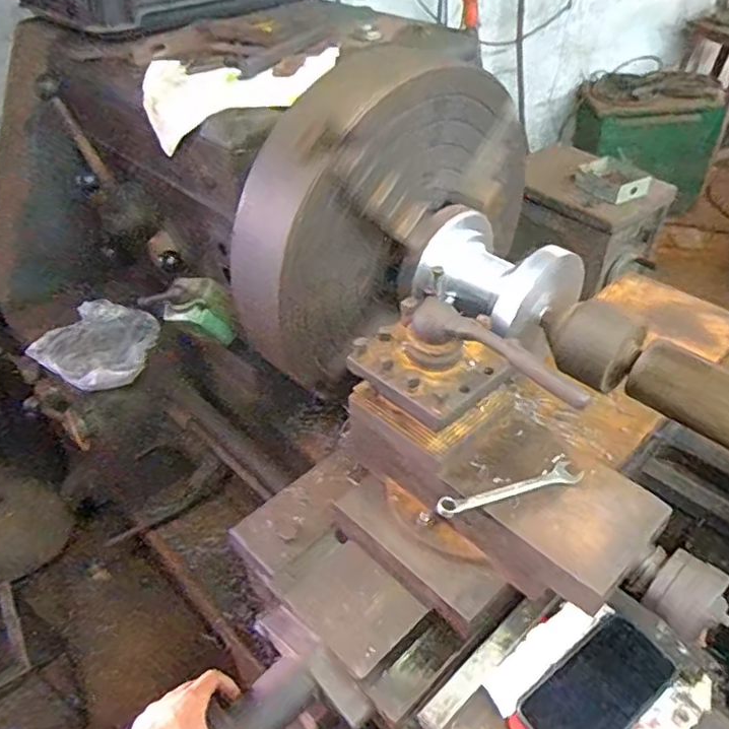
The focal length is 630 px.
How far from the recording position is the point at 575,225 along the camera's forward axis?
2.024 metres

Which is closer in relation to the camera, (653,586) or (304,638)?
(653,586)

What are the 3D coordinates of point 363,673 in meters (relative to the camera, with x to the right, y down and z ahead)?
(0.000, 0.315, 0.640)

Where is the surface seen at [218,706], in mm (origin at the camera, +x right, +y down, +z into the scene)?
(-146, 343, 630)

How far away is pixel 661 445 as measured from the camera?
93.6 centimetres

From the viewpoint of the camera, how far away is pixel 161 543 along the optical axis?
1.361 meters

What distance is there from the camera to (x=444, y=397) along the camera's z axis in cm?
61.7

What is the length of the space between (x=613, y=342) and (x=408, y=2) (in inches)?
78.60

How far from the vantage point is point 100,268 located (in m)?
1.161

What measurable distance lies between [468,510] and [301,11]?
2.965 feet

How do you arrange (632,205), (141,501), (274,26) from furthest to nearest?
1. (632,205)
2. (141,501)
3. (274,26)

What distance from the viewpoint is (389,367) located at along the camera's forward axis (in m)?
0.661

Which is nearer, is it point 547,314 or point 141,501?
point 547,314

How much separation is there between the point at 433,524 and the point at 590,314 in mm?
299

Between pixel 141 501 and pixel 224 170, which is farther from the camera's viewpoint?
pixel 141 501

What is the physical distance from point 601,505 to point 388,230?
392 millimetres

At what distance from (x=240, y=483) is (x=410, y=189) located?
0.793 meters

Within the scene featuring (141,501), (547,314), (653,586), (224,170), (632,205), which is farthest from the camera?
(632,205)

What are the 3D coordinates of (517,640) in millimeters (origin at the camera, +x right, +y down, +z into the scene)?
(161, 290, 663)

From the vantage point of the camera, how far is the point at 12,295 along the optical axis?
125.7cm

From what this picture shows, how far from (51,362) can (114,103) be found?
465 millimetres

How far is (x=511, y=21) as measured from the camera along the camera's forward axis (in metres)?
2.475

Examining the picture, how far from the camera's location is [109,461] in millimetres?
1306
